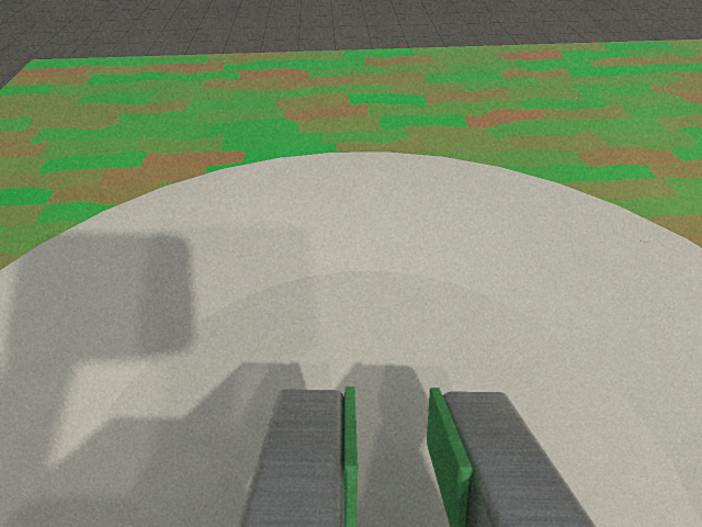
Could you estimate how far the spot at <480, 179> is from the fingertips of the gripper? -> Approx. 4.2 inches.
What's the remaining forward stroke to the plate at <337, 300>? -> Approx. 2.1 inches.
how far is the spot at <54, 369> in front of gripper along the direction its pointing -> Approx. 1.1 inches.
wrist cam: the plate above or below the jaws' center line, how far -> Up 0.3 inches.
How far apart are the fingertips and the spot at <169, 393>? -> Approx. 2.5 inches.
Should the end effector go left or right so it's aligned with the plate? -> Left.
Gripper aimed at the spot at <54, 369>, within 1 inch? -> No.
